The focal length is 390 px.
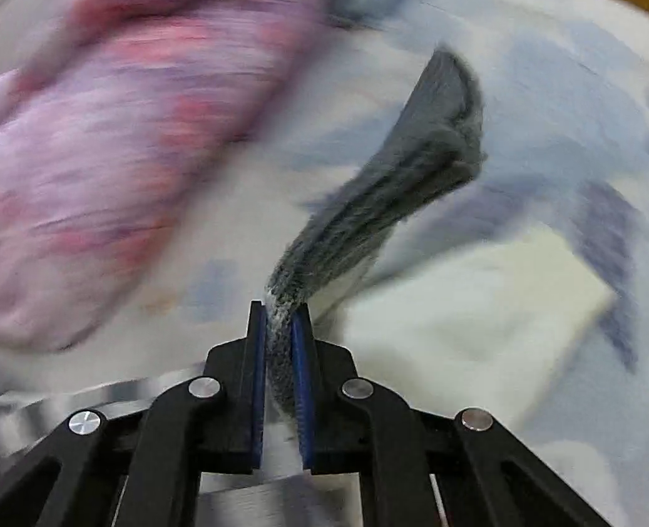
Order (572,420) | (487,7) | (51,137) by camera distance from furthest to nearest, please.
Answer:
1. (487,7)
2. (51,137)
3. (572,420)

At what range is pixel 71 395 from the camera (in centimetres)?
33.7

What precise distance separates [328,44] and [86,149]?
40.0 centimetres

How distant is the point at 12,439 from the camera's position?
30.0cm

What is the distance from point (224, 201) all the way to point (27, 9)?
2617 mm

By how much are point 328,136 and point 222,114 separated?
13.6 cm

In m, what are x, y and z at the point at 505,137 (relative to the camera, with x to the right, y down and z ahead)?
(0.207, -0.133, 0.382)

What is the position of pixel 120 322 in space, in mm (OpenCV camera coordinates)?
(-230, 73, 397)

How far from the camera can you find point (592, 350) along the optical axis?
0.800 feet

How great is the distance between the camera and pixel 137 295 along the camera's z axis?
16.10 inches

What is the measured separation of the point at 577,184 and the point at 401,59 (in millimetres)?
301

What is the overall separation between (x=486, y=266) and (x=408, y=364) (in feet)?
0.34

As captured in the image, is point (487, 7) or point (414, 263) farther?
point (487, 7)

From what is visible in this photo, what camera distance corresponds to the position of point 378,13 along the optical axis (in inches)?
21.68

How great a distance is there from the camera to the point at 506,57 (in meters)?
0.44

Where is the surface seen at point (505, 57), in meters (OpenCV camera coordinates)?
(0.263, -0.271, 0.438)

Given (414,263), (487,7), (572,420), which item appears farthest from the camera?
(487,7)

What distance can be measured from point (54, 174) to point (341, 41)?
46.8cm

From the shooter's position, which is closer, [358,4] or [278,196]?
[278,196]

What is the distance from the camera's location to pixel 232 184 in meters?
0.45

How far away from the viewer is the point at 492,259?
0.993ft

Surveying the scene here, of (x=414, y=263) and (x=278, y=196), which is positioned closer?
(x=414, y=263)

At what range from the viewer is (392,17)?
1.765ft
